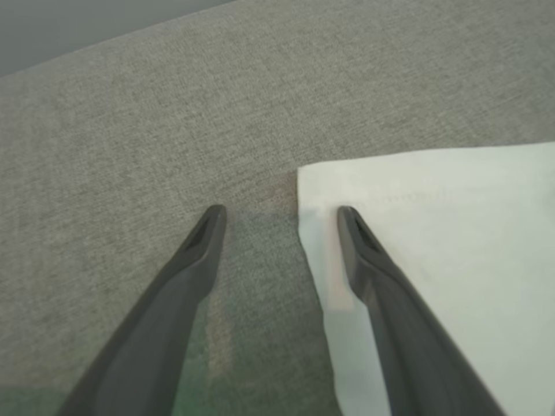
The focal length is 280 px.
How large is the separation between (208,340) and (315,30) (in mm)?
133

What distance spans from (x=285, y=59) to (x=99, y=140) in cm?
8.1

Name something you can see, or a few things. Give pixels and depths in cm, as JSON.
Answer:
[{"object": "sleeve", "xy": [480, 231], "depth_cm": 10.1}]

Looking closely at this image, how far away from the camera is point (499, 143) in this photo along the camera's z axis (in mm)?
112

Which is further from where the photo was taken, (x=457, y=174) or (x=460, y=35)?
(x=460, y=35)

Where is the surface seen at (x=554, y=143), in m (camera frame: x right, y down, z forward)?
(0.116, -0.027, 0.114)

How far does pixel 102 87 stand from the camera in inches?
4.34

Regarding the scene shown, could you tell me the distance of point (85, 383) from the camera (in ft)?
0.170

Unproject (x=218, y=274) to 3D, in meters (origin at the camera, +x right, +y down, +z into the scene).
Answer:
(-0.019, 0.021, 0.090)

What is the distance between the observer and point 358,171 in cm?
10.4

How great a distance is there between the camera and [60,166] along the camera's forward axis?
0.097 meters

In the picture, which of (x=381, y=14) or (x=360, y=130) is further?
(x=381, y=14)

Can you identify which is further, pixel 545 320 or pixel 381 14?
pixel 381 14

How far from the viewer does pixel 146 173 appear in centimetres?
9.8

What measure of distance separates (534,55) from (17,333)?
0.770 feet

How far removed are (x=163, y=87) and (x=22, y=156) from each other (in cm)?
5.7

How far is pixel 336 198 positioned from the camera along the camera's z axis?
101mm

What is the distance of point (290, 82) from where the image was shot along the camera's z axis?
11.3cm
